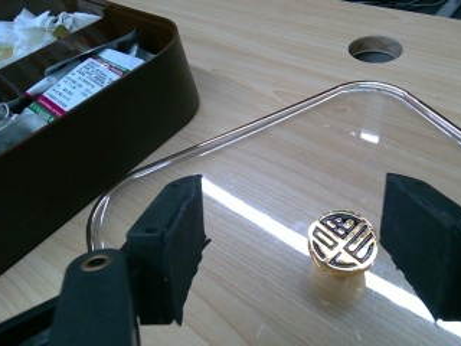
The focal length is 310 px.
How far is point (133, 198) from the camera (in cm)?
21.7
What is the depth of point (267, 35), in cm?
34.0
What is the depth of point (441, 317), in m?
0.075
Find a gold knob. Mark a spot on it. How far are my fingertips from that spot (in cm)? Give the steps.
Where the fingertips would meet: pixel (290, 197), depth ≈ 11.2 cm
Gold knob: pixel (343, 241), depth ≈ 14.8 cm
Forward = object depth - fingertip depth = 14.8 - 11.2 = 3.6 cm
Right of the fingertips ≈ 2.8 cm
Down from the fingertips ≈ 2.4 cm
Distance = sqrt(forward^2 + right^2 + down^2) = sqrt(3.6^2 + 2.8^2 + 2.4^2) = 5.2 cm
